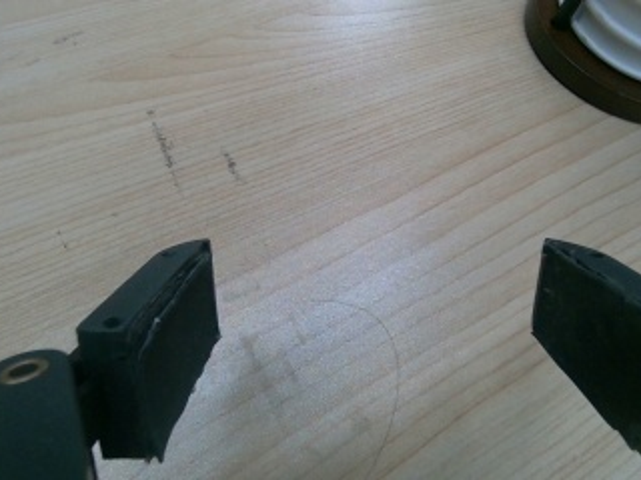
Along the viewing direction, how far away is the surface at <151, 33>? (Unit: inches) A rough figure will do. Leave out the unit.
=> 7
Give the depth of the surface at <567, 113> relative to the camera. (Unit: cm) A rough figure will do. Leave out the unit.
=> 18
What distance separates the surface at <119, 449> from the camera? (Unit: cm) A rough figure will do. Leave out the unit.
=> 7
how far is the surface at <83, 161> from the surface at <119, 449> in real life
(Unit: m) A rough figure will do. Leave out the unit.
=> 0.12
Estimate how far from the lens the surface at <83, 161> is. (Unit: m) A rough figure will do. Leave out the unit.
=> 0.16
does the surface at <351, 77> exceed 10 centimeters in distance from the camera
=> Yes.
